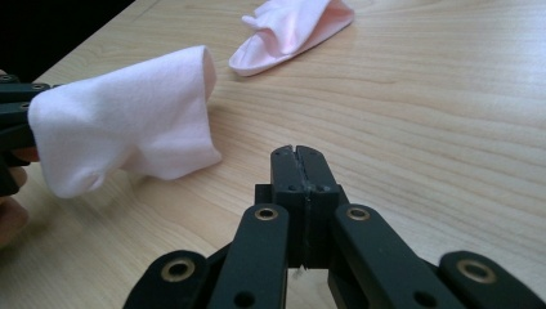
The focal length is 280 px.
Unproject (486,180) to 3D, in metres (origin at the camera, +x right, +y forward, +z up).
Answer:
(0.096, 0.124, -0.012)

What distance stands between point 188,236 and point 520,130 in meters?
0.18

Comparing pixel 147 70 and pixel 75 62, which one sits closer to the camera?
pixel 147 70

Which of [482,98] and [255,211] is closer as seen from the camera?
[255,211]

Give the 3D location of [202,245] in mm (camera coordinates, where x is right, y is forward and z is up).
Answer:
(-37, 152, -49)

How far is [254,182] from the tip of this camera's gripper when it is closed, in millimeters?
57

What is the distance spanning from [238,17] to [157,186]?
0.21 meters

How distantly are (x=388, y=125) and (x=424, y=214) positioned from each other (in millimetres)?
55

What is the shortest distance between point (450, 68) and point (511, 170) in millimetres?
74

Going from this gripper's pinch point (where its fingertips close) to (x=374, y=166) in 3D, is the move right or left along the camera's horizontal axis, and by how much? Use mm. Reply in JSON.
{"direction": "right", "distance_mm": 45}

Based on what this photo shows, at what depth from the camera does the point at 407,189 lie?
0.13 meters

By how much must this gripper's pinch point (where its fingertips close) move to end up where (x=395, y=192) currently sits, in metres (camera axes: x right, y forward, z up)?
(0.051, 0.022, -0.010)

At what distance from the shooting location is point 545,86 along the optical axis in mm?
141

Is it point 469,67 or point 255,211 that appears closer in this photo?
point 255,211

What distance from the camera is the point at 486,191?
0.398 ft

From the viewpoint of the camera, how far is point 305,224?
7.9 cm

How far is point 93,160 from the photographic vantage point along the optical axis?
0.15 m

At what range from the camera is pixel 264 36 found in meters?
0.22

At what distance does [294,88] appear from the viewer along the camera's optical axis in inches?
8.03

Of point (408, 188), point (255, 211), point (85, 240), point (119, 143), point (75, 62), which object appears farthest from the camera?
point (75, 62)

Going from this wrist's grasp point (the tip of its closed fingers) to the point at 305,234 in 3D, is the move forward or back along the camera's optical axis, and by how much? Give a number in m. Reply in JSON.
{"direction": "back", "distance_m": 0.033}

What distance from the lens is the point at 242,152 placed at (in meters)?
0.18

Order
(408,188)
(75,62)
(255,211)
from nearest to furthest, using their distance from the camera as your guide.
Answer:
1. (255,211)
2. (408,188)
3. (75,62)

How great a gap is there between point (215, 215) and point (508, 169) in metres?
0.14

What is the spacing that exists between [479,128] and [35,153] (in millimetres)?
238

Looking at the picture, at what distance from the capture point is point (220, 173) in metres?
0.18

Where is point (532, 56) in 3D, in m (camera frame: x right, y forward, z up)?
(0.145, 0.154, 0.055)
